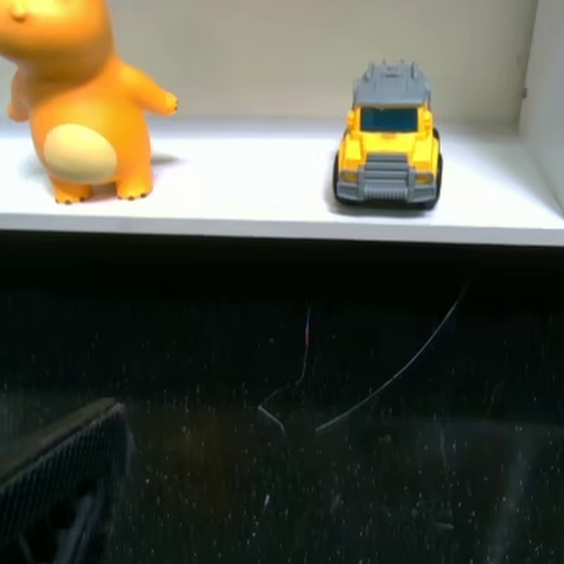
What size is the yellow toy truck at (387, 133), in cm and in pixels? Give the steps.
Actual size ≈ 8.2 cm
Edge pixels: (387, 63), (387, 204)
Size in the image = 204 - 63 = 141 px
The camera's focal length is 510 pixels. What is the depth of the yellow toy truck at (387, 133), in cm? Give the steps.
Distance = focal length * actual size / size in the image = 510 * 8.2 / 141 = 29.7 cm
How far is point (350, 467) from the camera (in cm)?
26.6
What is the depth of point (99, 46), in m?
0.279
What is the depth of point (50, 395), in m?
0.311
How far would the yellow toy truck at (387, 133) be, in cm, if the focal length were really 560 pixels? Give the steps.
Distance = focal length * actual size / size in the image = 560 * 8.2 / 141 = 32.6 cm
